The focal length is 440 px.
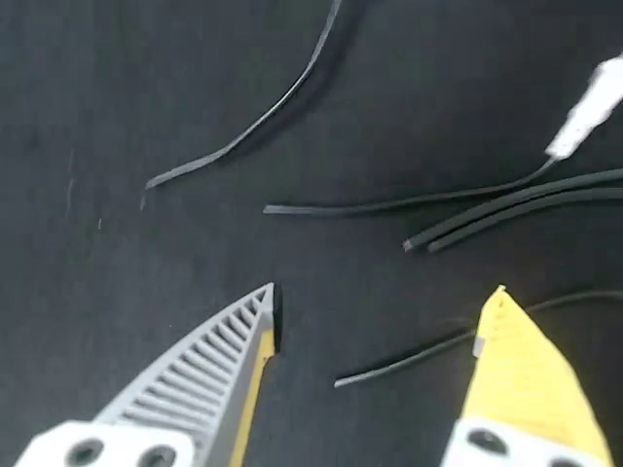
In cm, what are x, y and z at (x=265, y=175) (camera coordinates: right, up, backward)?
(-1.6, 2.4, -19.9)

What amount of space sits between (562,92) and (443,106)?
0.162 ft

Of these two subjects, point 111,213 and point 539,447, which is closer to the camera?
point 539,447

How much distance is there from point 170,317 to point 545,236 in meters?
0.170

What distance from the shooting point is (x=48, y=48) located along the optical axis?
20.4 centimetres

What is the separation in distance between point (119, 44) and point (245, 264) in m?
0.115

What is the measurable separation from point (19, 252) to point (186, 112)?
104 millimetres

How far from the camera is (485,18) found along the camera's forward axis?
0.190 meters

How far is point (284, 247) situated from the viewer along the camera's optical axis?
0.200m

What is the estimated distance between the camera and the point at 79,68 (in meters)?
0.203

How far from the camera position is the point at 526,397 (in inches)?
3.33

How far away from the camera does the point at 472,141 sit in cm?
19.2

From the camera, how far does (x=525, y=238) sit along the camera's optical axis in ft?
0.628

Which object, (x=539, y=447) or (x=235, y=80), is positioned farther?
(x=235, y=80)

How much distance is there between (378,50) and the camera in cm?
19.3

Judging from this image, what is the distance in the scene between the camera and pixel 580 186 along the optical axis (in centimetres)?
18.9

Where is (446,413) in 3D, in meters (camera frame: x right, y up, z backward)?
(0.065, -0.083, -0.198)

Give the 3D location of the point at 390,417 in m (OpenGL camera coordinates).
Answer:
(0.040, -0.086, -0.200)

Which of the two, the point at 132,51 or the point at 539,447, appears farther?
the point at 132,51

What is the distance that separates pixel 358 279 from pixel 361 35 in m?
0.107

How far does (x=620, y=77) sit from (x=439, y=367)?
14.2 cm
